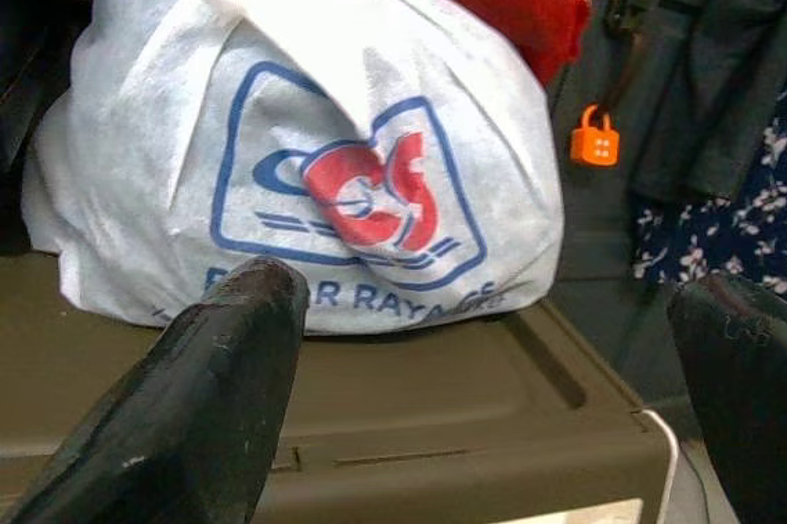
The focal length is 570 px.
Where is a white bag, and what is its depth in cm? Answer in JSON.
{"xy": [298, 145], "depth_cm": 29.1}
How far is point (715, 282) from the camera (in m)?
0.092
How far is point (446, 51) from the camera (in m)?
0.343
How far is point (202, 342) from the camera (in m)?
0.068
